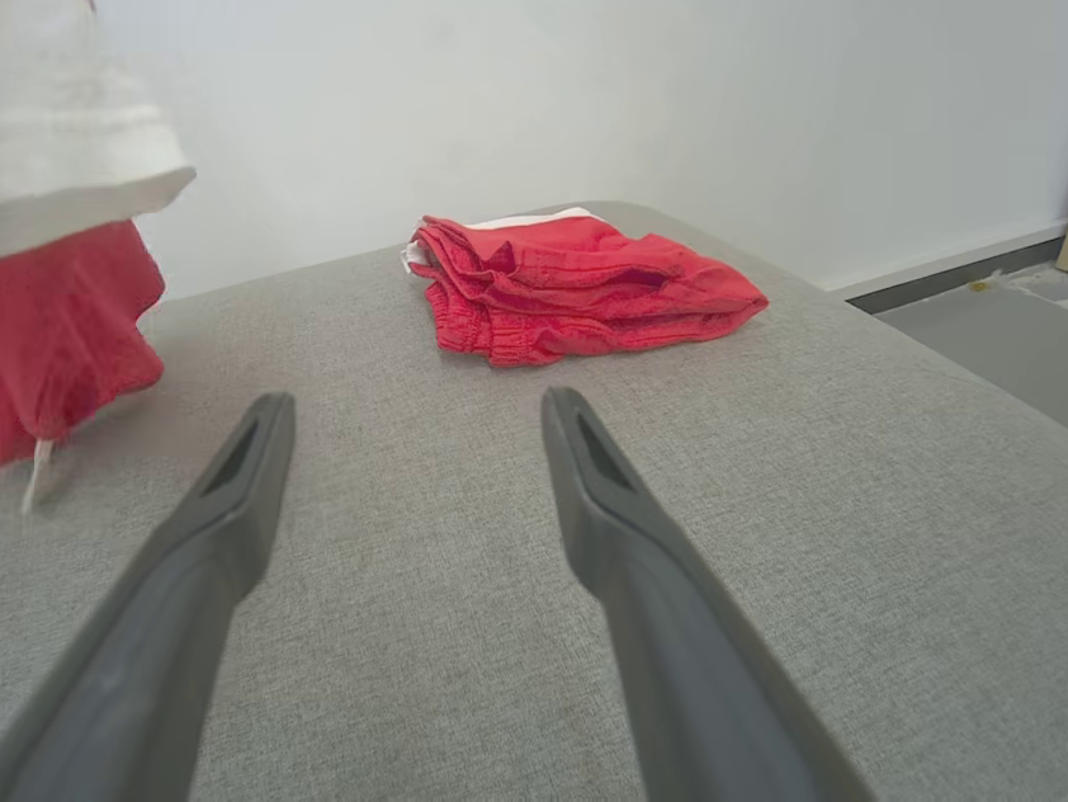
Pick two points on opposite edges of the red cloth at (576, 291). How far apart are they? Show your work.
True size ≈ 18.3 cm
Edges: (426, 291), (760, 291)
Size in the image = 760 − 426 = 334 px
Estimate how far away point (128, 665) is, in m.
0.061
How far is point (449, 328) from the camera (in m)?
0.322
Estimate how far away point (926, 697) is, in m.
0.177
